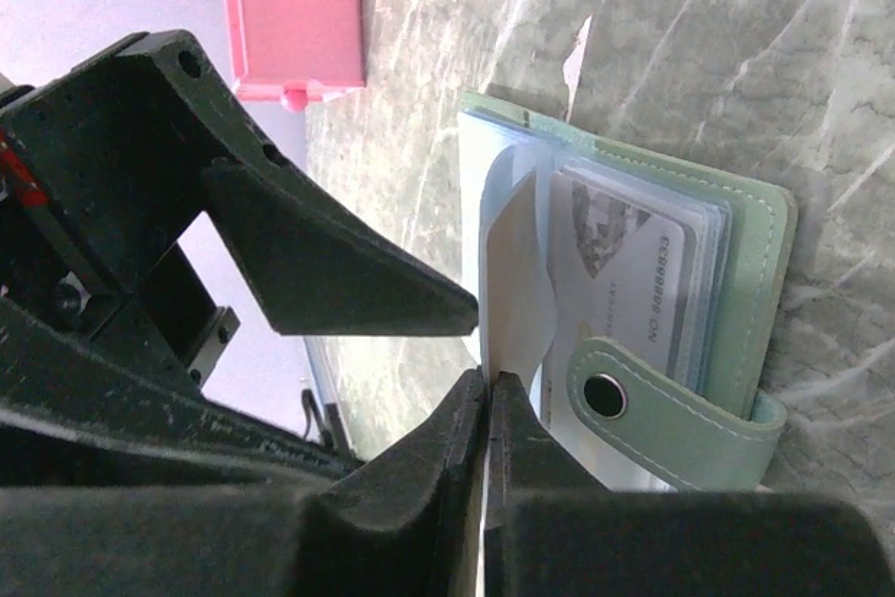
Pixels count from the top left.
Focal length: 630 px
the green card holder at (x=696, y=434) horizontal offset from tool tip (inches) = 1.7 to the right
